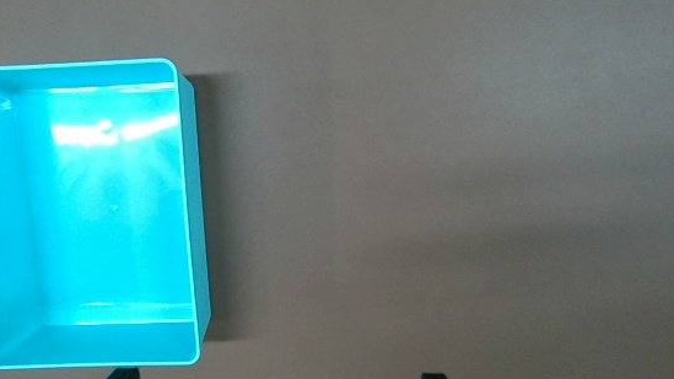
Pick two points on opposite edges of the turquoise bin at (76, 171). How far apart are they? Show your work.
Actual size ~ 32.3 cm
Edges: (64, 63), (86, 366)
Size in the image = sqrt((86 - 64)**2 + (366 - 63)**2) = 304 px
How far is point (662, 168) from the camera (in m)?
0.574
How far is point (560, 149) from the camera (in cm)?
57.1
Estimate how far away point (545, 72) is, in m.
0.557
